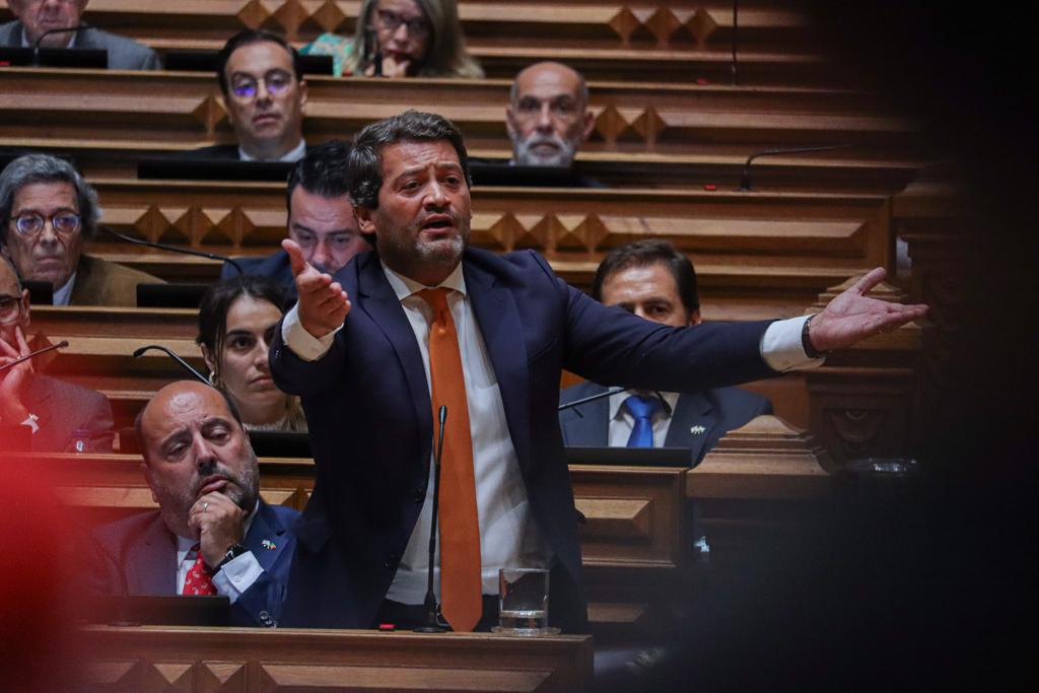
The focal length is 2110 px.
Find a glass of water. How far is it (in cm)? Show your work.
Pixel: (523, 602)
Edge pixels: (520, 568), (527, 634)
Size in pixels = √((527 - 520)² + (634 - 568)²) = 66 px
Real size ≈ 8.8 cm
Distance = focal length × real size / size in pixels = 2110 × 8.8 / 66 = 281.3 cm
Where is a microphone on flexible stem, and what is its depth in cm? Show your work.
Pixel: (429, 582)
Edge pixels: (429, 631), (441, 404)
Size in pixels = √((441 - 429)² + (631 - 404)²) = 227 px
Real size ≈ 30.4 cm
Distance = focal length × real size / size in pixels = 2110 × 30.4 / 227 = 282.6 cm
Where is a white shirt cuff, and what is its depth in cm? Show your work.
Pixel: (786, 346)
Edge pixels: (773, 322), (799, 370)
Size in pixels = √((799 - 773)² + (370 - 322)²) = 55 px
Real size ≈ 7.5 cm
Distance = focal length × real size / size in pixels = 2110 × 7.5 / 55 = 287.7 cm
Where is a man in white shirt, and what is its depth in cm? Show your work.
Pixel: (499, 387)
Edge pixels: (301, 522), (878, 272)
Size in pixels = √((878 - 301)² + (522 - 272)²) = 629 px
Real size ≈ 90.8 cm
Distance = focal length × real size / size in pixels = 2110 × 90.8 / 629 = 304.6 cm
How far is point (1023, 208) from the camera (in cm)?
145.4
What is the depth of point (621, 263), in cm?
413.8
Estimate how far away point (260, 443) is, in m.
3.814
